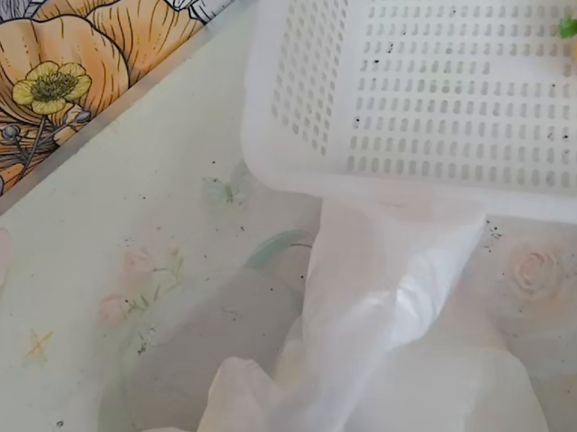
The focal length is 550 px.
From the lens, point (0, 352) is about forty-nine centimetres away.
The camera depth at point (112, 66) is fifty-one centimetres.
Seen from the camera, point (350, 59) lies at a depth of forty-four centimetres.
Between point (48, 25) and point (533, 288), the object deeper in the scene is point (48, 25).
Point (226, 349) and point (350, 59) are twenty-three centimetres apart.
Relative to the camera, point (226, 349) sits at a depth of forty-three centimetres.
